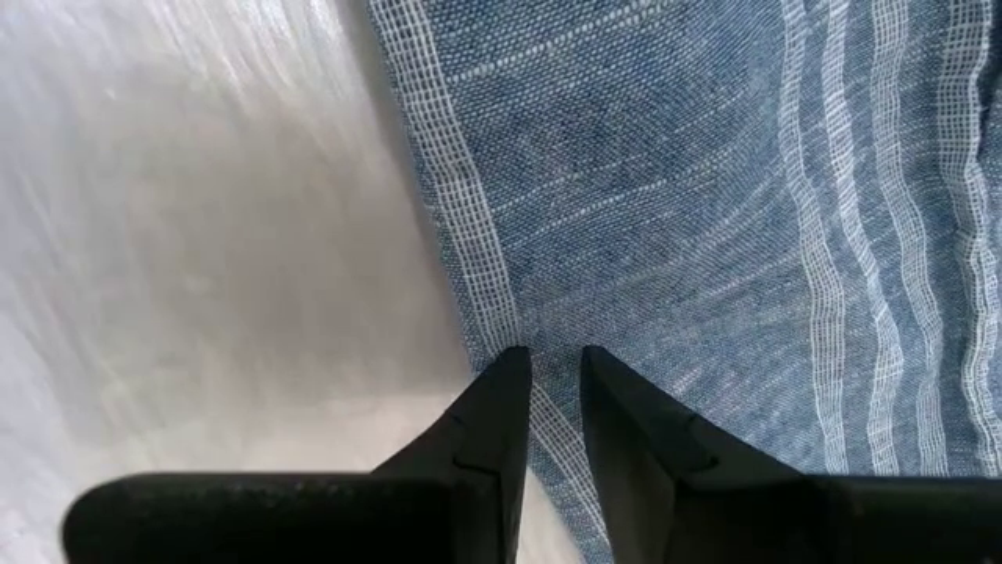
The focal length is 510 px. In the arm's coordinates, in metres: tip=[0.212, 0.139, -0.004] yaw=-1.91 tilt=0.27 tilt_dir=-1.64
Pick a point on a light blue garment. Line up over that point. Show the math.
Light blue garment: pixel (711, 165)
Spot straight below the gripper: (545, 361)
Gap right in the image ~ 0.035 m
Gap up in the image ~ 0.043 m
Image right, in the arm's axes = (cos(yaw), sin(yaw)) = (cos(-1.91), sin(-1.91)) = (-0.333, -0.943)
Image up, in the arm's axes = (-sin(yaw), cos(yaw)) = (0.943, -0.333)
Move = gap right * image right + gap up * image up = 0.035 * (-0.333, -0.943) + 0.043 * (0.943, -0.333) = (0.029, -0.047) m
Goal = tip + move = (0.212, 0.139) + (0.029, -0.047) = (0.241, 0.092) m
Distance to move = sqrt(0.029**2 + (-0.047)**2) = 0.055 m
Lined up already (within 0.02 m)? 0.055 >= 0.02, so no
